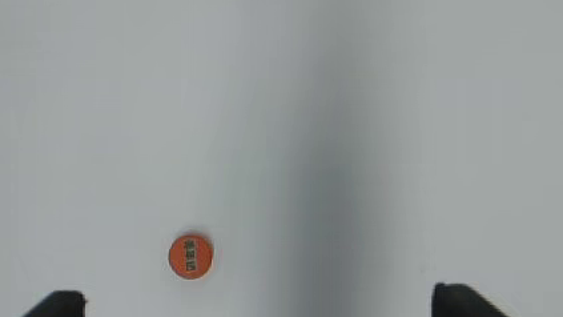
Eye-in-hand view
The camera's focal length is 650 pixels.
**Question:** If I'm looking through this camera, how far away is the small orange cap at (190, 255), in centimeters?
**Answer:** Around 42.8 centimeters

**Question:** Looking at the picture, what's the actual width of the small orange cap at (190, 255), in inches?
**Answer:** Around 1.1 inches

